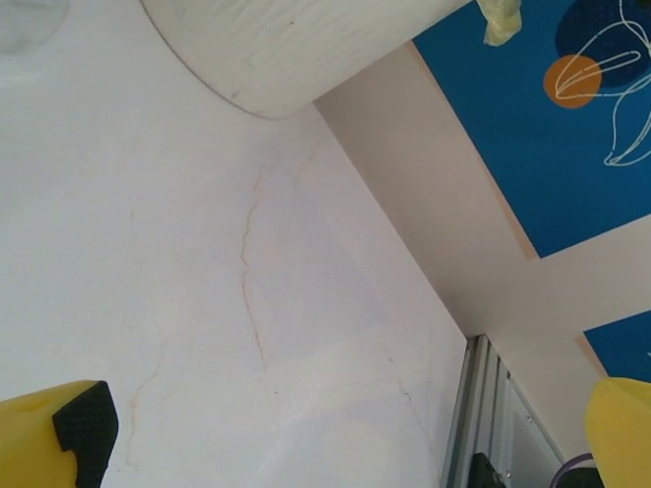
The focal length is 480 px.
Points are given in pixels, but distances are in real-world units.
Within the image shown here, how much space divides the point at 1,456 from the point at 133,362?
208mm

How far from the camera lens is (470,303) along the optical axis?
69.0cm

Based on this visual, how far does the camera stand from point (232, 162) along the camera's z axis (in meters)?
0.406

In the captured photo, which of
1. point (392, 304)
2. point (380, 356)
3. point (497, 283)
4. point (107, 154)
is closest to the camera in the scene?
point (107, 154)

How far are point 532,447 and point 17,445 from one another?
724mm

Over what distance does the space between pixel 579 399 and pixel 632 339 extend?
0.128m

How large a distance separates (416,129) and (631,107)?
248mm

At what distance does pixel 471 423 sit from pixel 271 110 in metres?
0.409

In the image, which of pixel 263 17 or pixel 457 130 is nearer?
pixel 263 17

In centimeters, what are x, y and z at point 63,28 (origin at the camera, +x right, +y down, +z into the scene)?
(-18.0, -14.8, 32.2)

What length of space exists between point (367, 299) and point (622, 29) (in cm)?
40.3

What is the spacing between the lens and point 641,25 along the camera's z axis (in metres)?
0.484

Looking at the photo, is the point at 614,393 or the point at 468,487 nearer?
the point at 614,393

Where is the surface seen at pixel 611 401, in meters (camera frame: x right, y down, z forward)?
(0.052, 0.029, 0.084)

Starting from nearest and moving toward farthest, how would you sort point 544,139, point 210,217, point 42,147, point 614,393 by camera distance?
1. point 614,393
2. point 42,147
3. point 210,217
4. point 544,139

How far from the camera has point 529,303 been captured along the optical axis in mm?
657

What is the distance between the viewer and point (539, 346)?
0.679 meters

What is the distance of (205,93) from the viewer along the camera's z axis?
1.365 ft

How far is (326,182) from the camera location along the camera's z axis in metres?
0.517

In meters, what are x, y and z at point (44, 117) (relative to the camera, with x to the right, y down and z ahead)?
(-0.168, -0.076, 0.283)

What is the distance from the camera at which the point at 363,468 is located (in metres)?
0.374

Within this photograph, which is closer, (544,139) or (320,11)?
(320,11)

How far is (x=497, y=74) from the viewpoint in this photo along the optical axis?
55.5 cm
